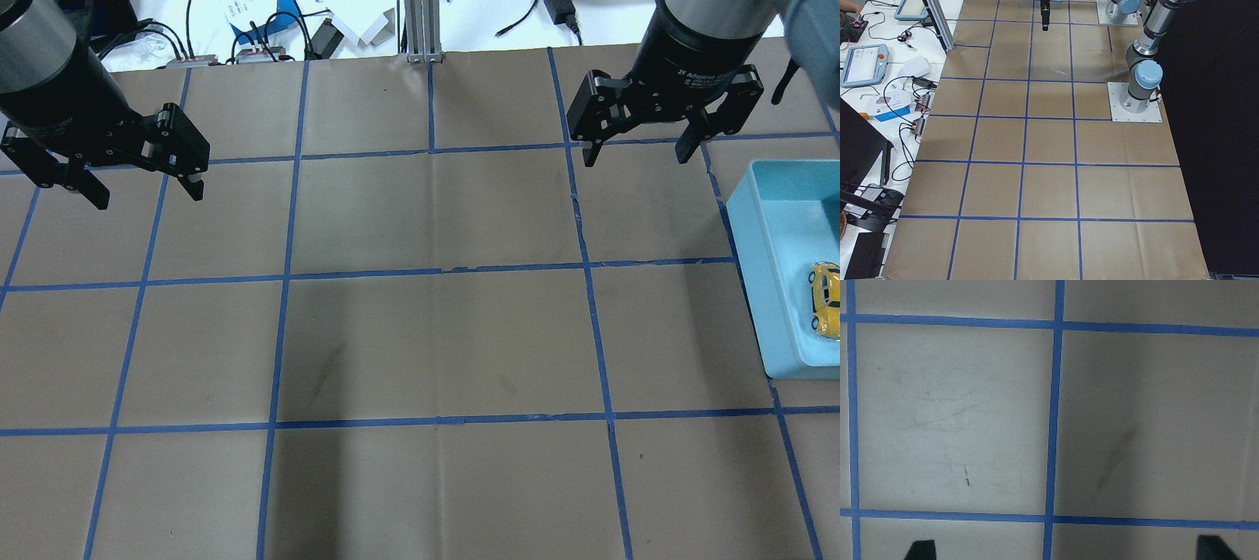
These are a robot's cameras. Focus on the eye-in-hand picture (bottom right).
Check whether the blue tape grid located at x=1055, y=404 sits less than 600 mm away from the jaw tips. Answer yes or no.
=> Yes.
